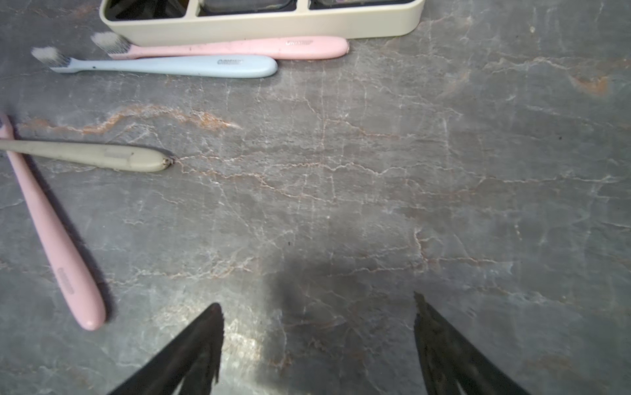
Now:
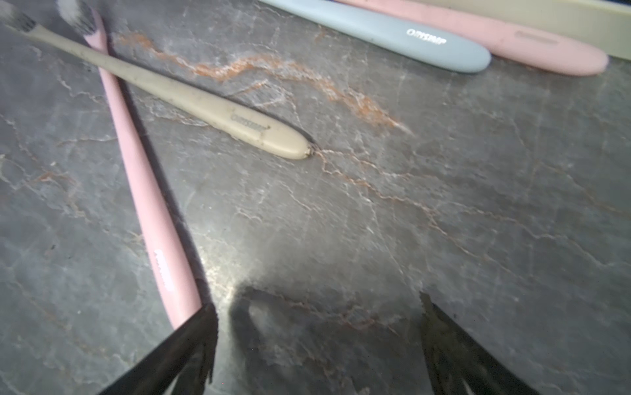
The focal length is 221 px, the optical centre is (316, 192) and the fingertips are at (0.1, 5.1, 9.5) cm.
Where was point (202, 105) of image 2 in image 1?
[83, 153]
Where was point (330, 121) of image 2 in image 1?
[182, 137]
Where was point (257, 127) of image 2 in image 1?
[124, 156]
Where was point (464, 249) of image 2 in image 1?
[287, 194]
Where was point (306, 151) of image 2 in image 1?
[162, 161]
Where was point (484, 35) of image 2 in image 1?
[268, 49]
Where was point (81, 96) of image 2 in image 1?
out of view
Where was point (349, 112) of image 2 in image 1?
[195, 126]
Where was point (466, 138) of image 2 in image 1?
[276, 118]
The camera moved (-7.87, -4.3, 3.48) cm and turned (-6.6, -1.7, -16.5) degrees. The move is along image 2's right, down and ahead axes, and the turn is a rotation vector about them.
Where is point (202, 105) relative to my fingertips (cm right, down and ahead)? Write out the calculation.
Same point in image 1: (83, 153)
Lens distortion: small
Corrected for the turn = (83, 153) rotated by (6.6, 1.7, 16.5) degrees = (111, 62)
Parallax in x = 111 - 202 = -91 px
Pixels from centre = 111 - 316 = -205 px
Depth = (focal length · move right - pixels from centre · move ahead) / parallax = (221 · (-7.87) - (-205) · 3.48) / (-91) = (-1739.27 - (-713.4)) / (-91) = -1025.87 / (-91) = 11.3 cm
Right of the camera ≈ -5.8 cm
Down from the camera ≈ -4.1 cm
Offset = (right, down, depth) - fingertips = (-5.8, -4.1, 11.3) - (0.1, 5.1, 9.5) = (-5.9, -9.2, 1.8) cm
Between the fingers? no
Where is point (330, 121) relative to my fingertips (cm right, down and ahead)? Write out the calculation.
Same point in image 1: (182, 137)
Lens distortion: small
Corrected for the turn = (182, 137) rotated by (6.6, 1.7, 16.5) degrees = (210, 74)
Parallax in x = 210 - 330 = -120 px
Pixels from centre = 210 - 316 = -106 px
Depth = (focal length · move right - pixels from centre · move ahead) / parallax = (221 · (-7.87) - (-106) · 3.48) / (-120) = (-1739.27 - (-368.88)) / (-120) = -1370.39 / (-120) = 11.4 cm
Right of the camera ≈ 0.7 cm
Down from the camera ≈ -3.4 cm
Offset = (right, down, depth) - fingertips = (0.7, -3.4, 11.4) - (0.1, 5.1, 9.5) = (0.6, -8.5, 1.9) cm
Between the fingers? no
